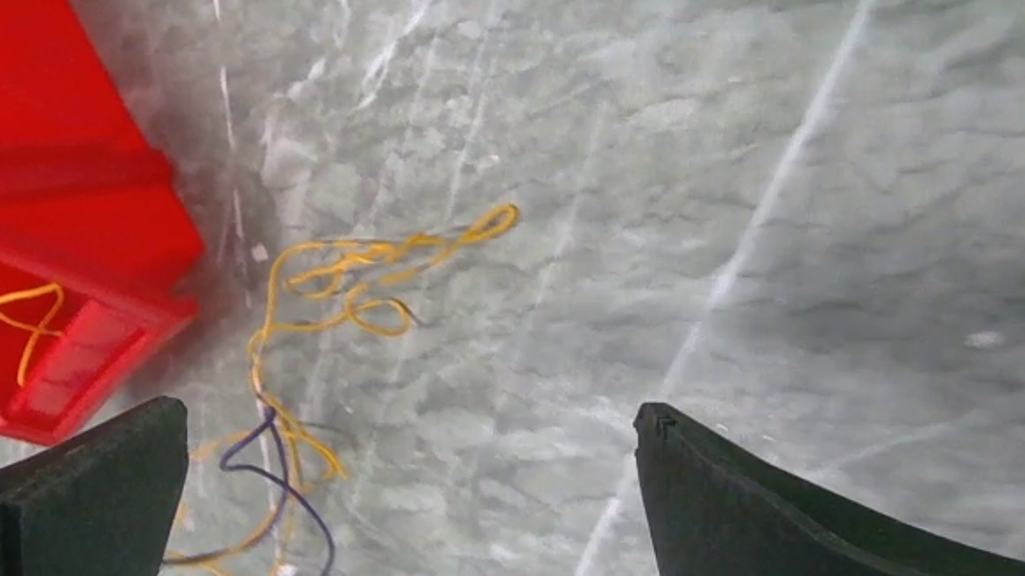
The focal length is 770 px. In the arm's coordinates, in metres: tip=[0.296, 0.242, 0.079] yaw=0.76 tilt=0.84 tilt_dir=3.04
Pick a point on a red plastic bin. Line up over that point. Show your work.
Red plastic bin: pixel (52, 181)
Where the gripper would land: (567, 335)
Gap right in the picture: about -0.144 m
Gap up in the picture: about 0.037 m
Picture right, in the arm's axes = (cos(yaw), sin(yaw)) = (cos(0.76), sin(0.76)) = (0.725, 0.689)
Picture up, in the arm's axes = (-sin(yaw), cos(yaw)) = (-0.689, 0.725)
Move = gap right * picture right + gap up * picture up = -0.144 * (0.725, 0.689) + 0.037 * (-0.689, 0.725) = (-0.130, -0.072) m
Target = tip + move = (0.296, 0.242) + (-0.130, -0.072) = (0.166, 0.170) m
Distance to move = sqrt((-0.130)^2 + (-0.072)^2) = 0.149 m
Lined up already (within 0.02 m)? 0.149 >= 0.02, so no
